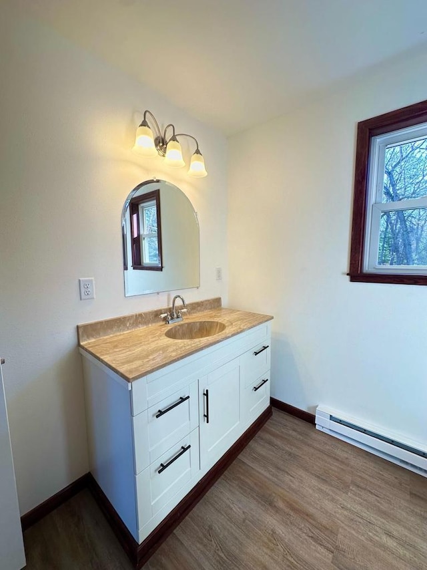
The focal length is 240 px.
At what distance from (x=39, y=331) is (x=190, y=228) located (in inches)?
48.2

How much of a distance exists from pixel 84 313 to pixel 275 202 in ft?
5.19

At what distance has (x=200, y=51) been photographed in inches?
49.1

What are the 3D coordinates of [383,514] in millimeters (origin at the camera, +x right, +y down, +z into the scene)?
(862, 1165, 1194)

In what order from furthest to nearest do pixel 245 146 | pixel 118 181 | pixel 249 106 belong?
pixel 245 146 → pixel 249 106 → pixel 118 181

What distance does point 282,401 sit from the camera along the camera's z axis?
2.01 meters

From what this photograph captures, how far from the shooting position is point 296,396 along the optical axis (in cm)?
193

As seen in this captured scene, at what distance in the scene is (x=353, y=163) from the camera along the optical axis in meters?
1.53

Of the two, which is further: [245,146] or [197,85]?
[245,146]

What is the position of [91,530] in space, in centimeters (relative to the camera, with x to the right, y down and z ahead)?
(-60, 119, 114)

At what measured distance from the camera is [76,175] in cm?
125

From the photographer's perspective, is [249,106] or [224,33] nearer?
[224,33]

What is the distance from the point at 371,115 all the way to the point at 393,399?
1783mm

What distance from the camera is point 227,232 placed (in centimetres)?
223

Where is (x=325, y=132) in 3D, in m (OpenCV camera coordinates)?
(0.77, -1.05, 1.62)

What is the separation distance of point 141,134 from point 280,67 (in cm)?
89

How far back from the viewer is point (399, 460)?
1471 mm

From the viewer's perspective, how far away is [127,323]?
1500mm

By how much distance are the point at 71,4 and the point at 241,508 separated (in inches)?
97.9

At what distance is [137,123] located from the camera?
1.48 metres

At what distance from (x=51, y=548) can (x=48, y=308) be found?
109 centimetres

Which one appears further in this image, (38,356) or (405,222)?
(405,222)

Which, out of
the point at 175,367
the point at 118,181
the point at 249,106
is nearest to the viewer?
the point at 175,367
